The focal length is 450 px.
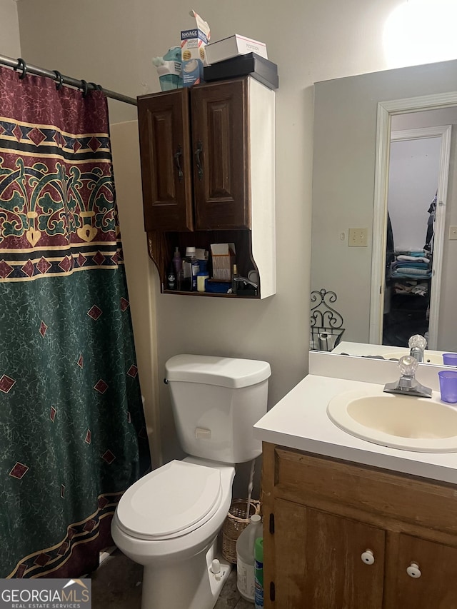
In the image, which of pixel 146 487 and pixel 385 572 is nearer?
pixel 385 572

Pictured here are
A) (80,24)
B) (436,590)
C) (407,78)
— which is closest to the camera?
(436,590)

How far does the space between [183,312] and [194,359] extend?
0.26 metres

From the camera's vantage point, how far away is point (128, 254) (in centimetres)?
210

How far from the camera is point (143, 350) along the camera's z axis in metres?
2.15

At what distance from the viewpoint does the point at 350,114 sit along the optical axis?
160cm

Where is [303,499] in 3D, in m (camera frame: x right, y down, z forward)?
(0.22, 0.57, 1.33)

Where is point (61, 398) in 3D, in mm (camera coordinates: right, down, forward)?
(-618, 350, 1669)

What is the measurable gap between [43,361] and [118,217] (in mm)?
699

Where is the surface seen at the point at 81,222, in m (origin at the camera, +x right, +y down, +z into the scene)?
(-0.57, -0.32, 1.75)

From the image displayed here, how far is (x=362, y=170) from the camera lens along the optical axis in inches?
63.1

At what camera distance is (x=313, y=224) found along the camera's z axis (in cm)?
171

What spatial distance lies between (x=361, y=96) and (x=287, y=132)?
0.29m

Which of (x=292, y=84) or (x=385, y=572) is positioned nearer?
(x=385, y=572)

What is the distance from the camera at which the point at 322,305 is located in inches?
68.4

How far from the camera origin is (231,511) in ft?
6.30

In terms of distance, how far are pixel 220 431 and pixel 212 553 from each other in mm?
552

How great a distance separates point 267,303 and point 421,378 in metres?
0.65

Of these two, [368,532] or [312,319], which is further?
[312,319]

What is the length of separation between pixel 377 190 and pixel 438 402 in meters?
0.74

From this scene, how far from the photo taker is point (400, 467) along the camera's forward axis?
114 centimetres

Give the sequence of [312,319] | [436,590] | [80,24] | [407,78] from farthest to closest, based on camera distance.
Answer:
[80,24] → [312,319] → [407,78] → [436,590]

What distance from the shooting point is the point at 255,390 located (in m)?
1.76
